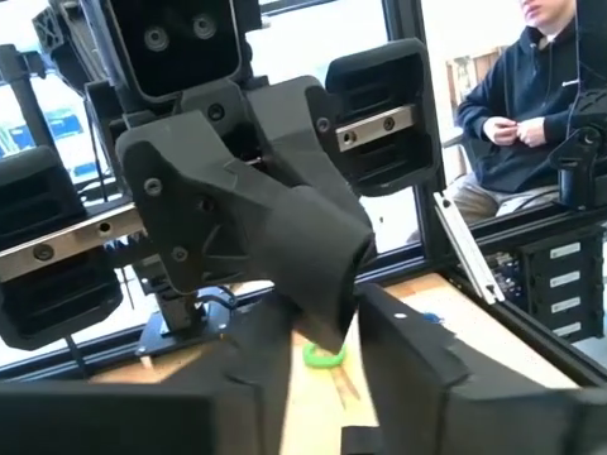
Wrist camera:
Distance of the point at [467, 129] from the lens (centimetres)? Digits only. 150.4
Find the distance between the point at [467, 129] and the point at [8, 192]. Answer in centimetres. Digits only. 157.7
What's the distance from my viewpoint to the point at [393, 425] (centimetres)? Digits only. 7.9
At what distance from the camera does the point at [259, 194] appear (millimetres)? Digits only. 106
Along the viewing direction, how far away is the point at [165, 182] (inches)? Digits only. 5.1
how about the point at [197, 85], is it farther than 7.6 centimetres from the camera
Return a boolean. True
